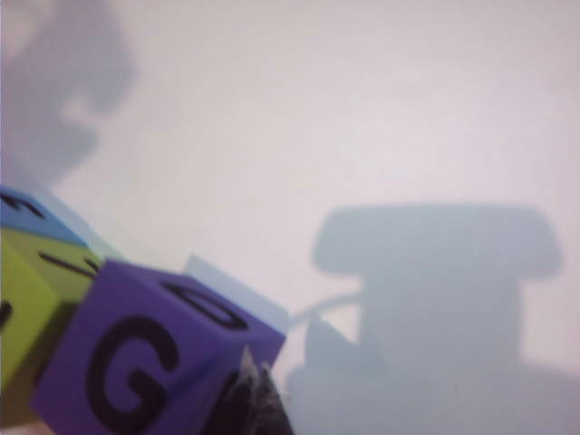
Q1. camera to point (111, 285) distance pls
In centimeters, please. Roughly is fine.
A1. 13

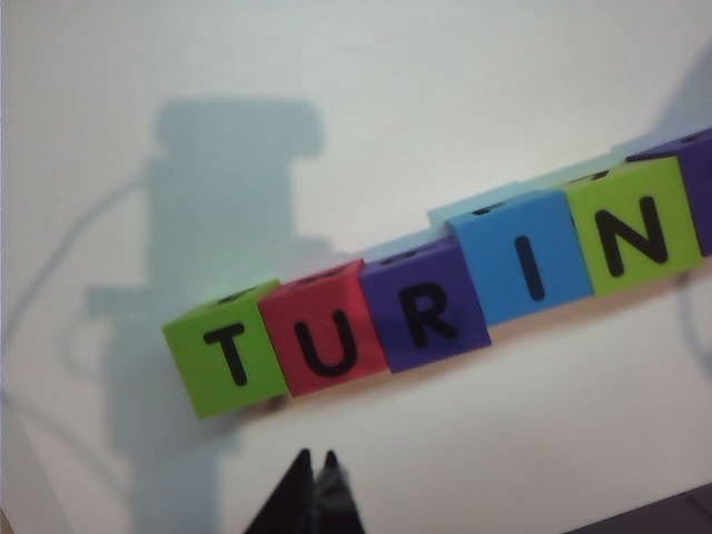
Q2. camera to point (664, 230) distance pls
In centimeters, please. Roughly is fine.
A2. 23

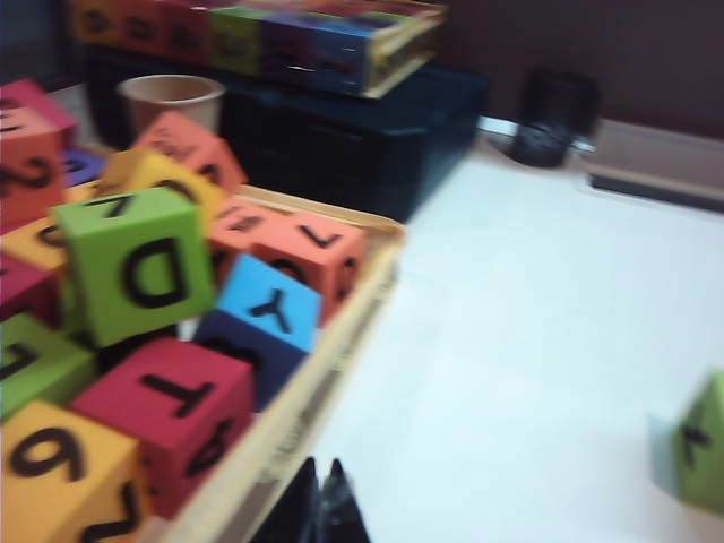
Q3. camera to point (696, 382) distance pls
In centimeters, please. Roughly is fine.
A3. 33

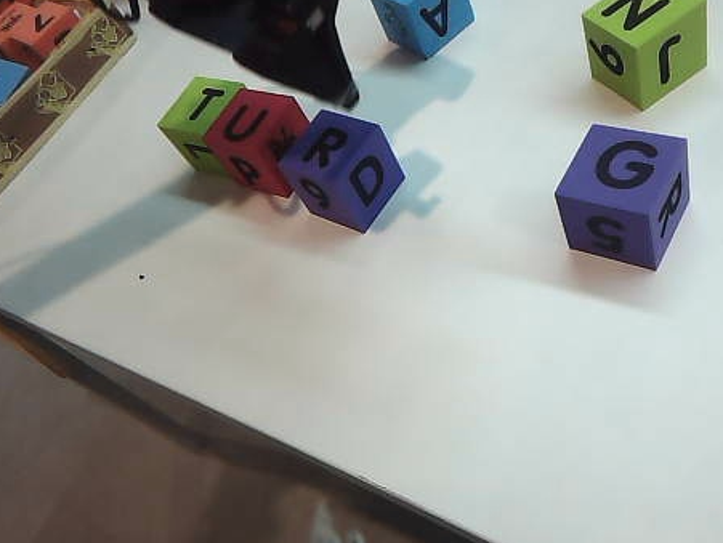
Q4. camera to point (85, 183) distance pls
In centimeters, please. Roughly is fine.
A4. 63

